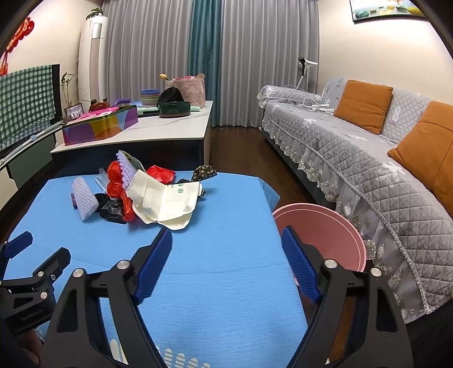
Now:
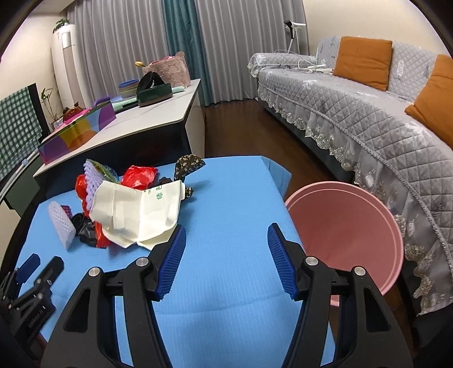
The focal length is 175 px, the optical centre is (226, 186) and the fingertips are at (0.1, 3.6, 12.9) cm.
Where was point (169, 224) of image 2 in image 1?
[187, 211]
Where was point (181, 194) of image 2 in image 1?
[199, 192]
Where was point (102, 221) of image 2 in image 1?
[134, 199]
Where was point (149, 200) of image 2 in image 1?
[171, 193]
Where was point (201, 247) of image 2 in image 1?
[207, 231]
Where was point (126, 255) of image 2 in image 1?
[145, 230]
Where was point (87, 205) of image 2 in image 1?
[123, 184]
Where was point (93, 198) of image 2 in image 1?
[131, 180]
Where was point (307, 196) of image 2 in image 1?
[289, 212]
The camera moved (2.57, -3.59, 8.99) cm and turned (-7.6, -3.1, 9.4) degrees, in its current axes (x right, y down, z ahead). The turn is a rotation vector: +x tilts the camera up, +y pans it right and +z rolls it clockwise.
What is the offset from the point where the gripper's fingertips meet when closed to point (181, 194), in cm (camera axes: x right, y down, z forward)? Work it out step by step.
In image 1: (199, 192)
Lens distortion: small
With the camera's turn undone = (199, 192) rotated by (7.6, 3.1, -9.4) degrees = (208, 172)
Parallax in x = 208 - 181 = 27 px
Pixels from centre = 208 - 226 = -18 px
Depth = (focal length · move right - pixels from centre · move ahead) / parallax = (175 · 2.57 - (-18) · 8.99) / 27 = (449.75 - (-161.82)) / 27 = 611.57 / 27 = 22.7 cm
Right of the camera ≈ -6.0 cm
Down from the camera ≈ 1.1 cm
From the fingertips = (right, down, depth) - fingertips = (-6.0, 1.1, 22.7) - (0.1, 3.6, 12.9) = (-6.1, -2.5, 9.8) cm
Between the fingers? no
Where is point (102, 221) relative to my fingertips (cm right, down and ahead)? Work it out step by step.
In image 1: (134, 199)
Lens distortion: too large to triangulate
Estimated depth ≈ 18.3 cm
Right of the camera ≈ -16.2 cm
Down from the camera ≈ 4.6 cm
From the fingertips = (right, down, depth) - fingertips = (-16.2, 4.6, 18.3) - (0.1, 3.6, 12.9) = (-16.3, 1.0, 5.4) cm
Between the fingers? no
